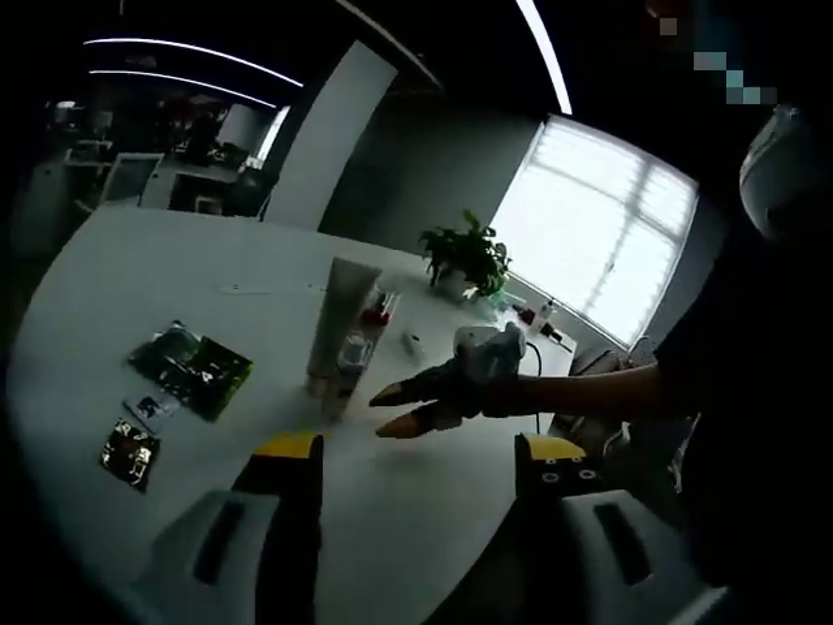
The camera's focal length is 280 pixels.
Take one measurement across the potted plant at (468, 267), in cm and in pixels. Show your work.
Real span ≈ 32.8 cm
Edge pixels: (448, 228), (484, 296)
Span in pixels = √((484 - 448)² + (296 - 228)²) = 77 px
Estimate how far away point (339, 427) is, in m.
0.307
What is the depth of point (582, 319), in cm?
211.7
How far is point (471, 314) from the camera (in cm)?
105.9
